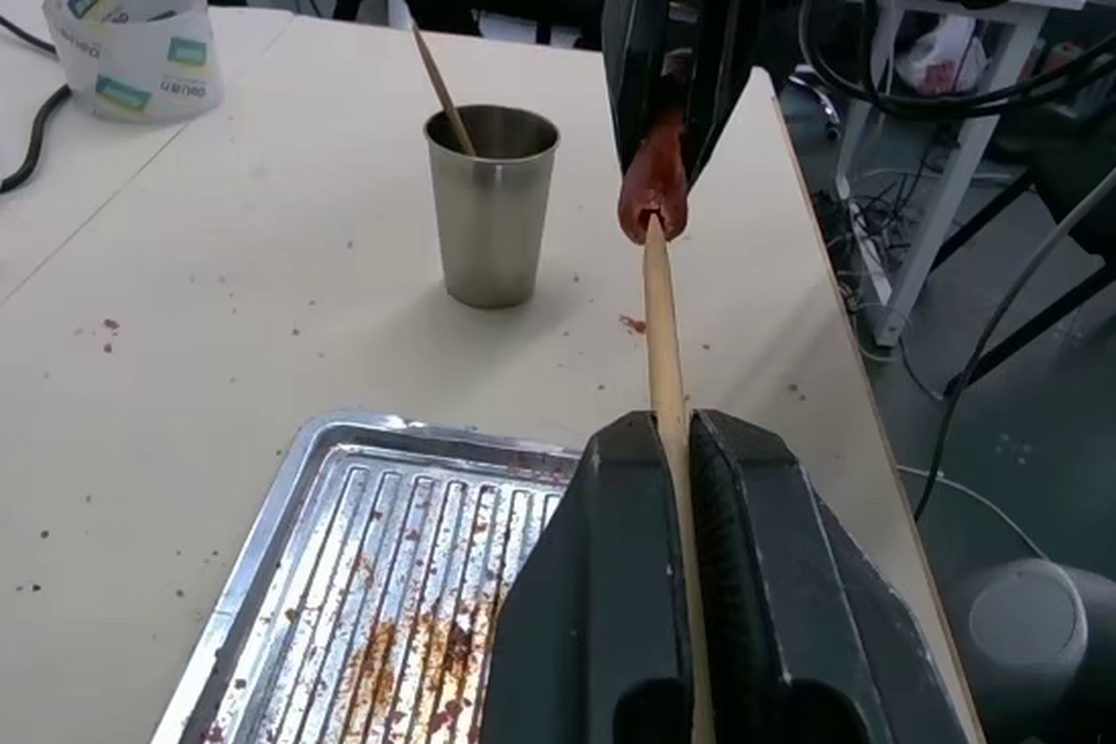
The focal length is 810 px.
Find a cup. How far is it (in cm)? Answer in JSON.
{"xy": [488, 196], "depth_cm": 37.0}
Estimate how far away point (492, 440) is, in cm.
32.1
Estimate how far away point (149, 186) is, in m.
0.47
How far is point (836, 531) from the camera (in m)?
0.07
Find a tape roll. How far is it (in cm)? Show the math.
Pixel: (137, 47)
Opposite edges: (63, 66), (212, 36)
Size in the image = sqrt((212 - 63)**2 + (66 - 36)**2) = 152 px
Real size ~ 9.5 cm
Depth = focal length * real size / size in the image = 810 * 9.5 / 152 = 50.6 cm
